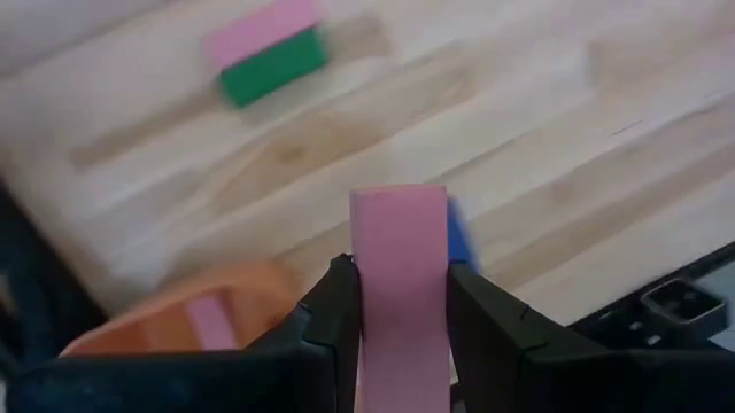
How much farther away does the spot at column 184, row 134 sit than the pink block at column 400, row 264 (cm)? Digits only.
Answer:
16.3
How much farther away does the spot at column 665, row 121 sit than the spot at column 48, row 223 (cm)? Digits only.
Answer:
4.7
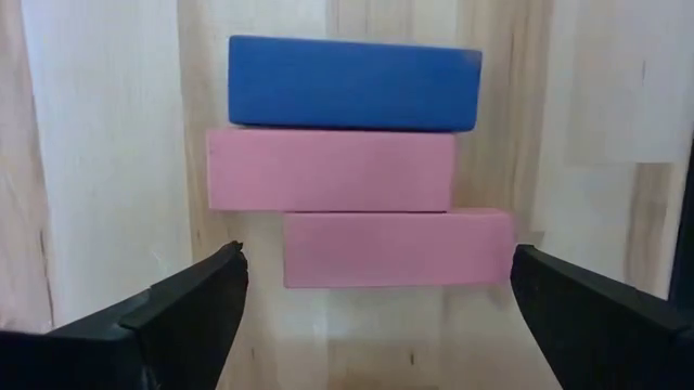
How much farther away does the spot at column 301, row 298 sit than the blue block at column 355, row 83 (cm)? Digits only.
Answer:
2.1
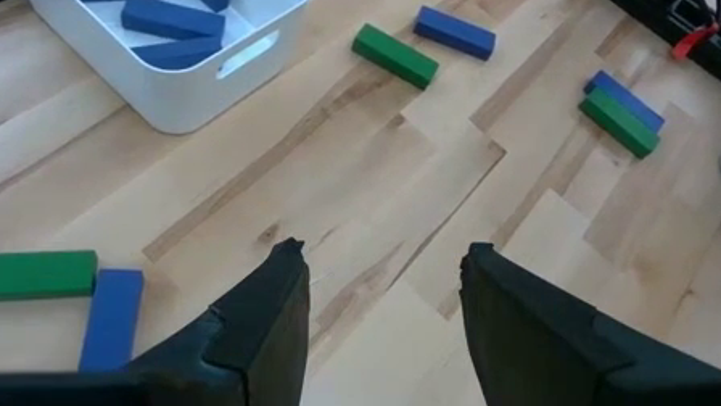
How much farther away does the spot at column 412, row 345 sit than the blue block at column 110, row 318 (cm)? Digits only.
Answer:
5.6
